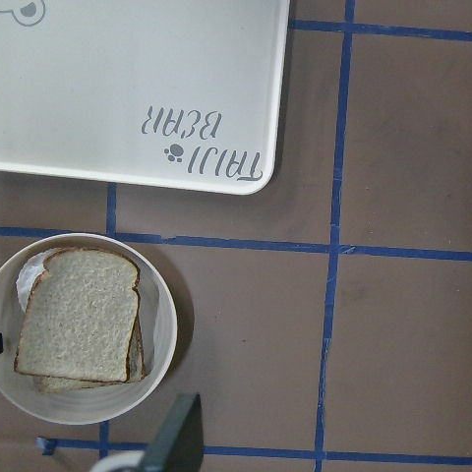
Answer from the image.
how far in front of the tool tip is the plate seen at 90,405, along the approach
The plate seen at 90,405 is 322 millimeters ahead.
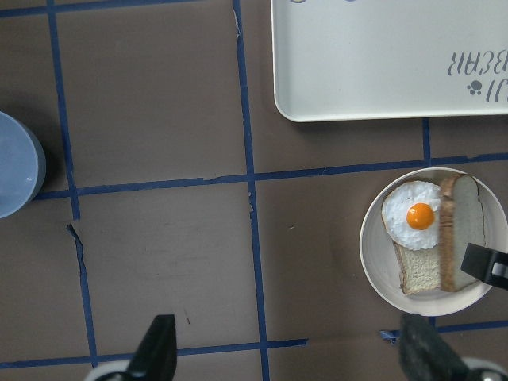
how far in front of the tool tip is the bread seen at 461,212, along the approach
The bread seen at 461,212 is 330 millimeters ahead.
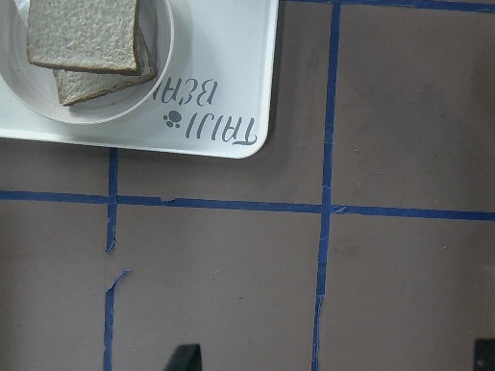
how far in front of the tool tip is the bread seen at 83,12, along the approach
The bread seen at 83,12 is 321 millimeters ahead.
